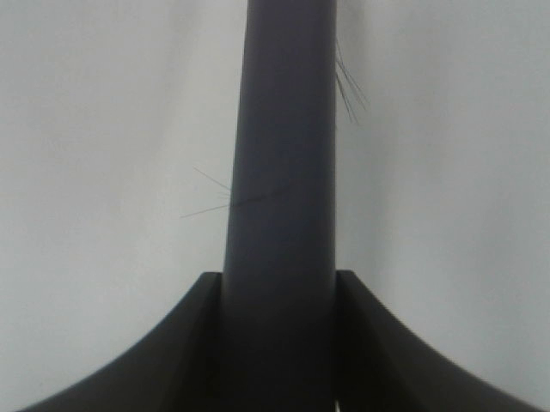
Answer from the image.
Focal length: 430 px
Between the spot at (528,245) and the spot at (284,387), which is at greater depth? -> The spot at (528,245).
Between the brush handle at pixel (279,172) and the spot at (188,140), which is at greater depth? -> The spot at (188,140).
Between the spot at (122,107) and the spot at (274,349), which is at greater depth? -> The spot at (122,107).
